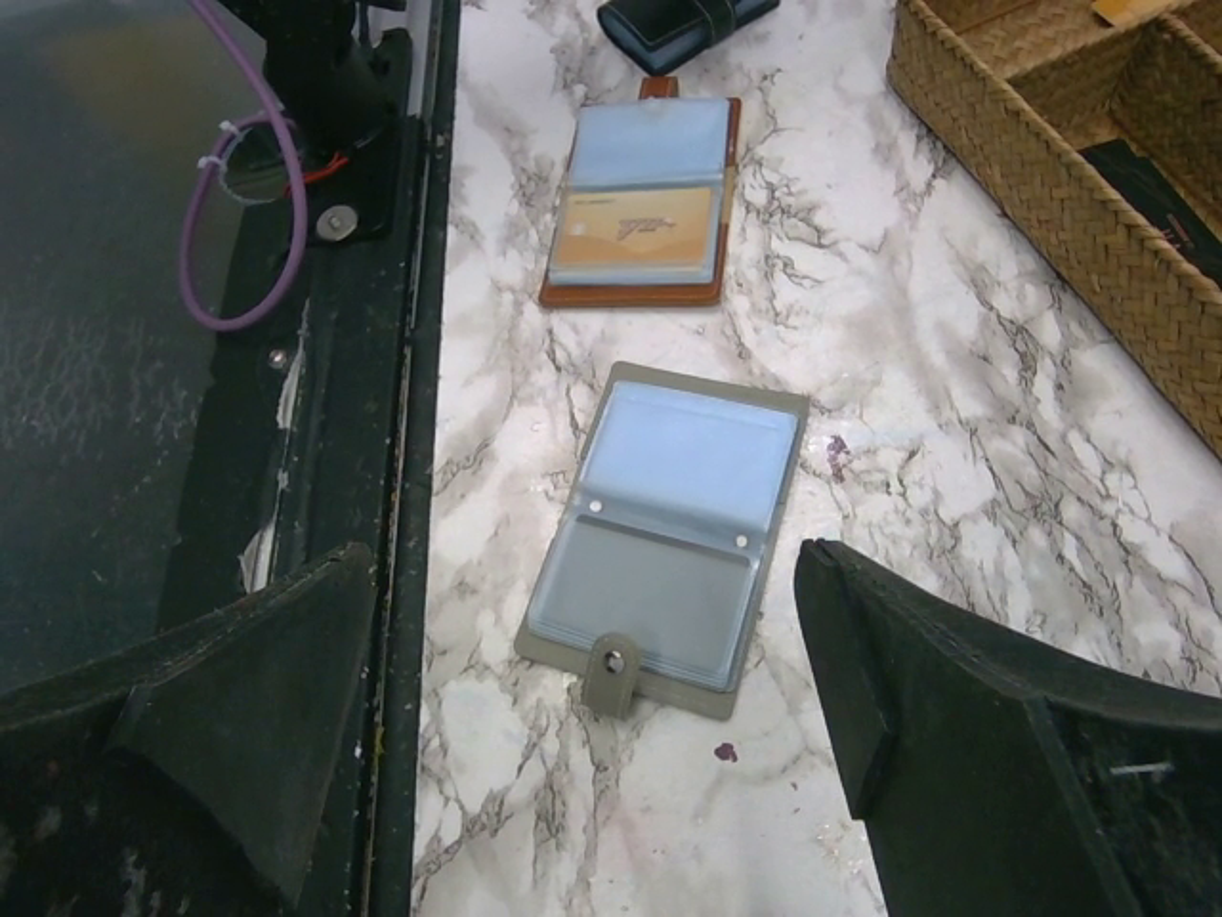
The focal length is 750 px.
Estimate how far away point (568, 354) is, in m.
0.416
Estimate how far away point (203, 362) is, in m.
0.464
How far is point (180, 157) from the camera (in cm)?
55.5
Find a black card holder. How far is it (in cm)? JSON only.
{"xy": [659, 33], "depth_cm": 48.1}
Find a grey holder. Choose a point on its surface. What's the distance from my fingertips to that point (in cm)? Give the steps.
Where the fingertips would meet: pixel (587, 562), depth ≈ 14.9 cm
Grey holder: pixel (646, 597), depth ≈ 34.0 cm
Forward = object depth − fingertip depth = 34.0 − 14.9 = 19.1 cm
Right of the fingertips ≈ 1.9 cm
Down from the fingertips ≈ 4.1 cm
Straight-line distance = √(forward² + right² + down²) = √(19.1² + 1.9² + 4.1²) = 19.6 cm
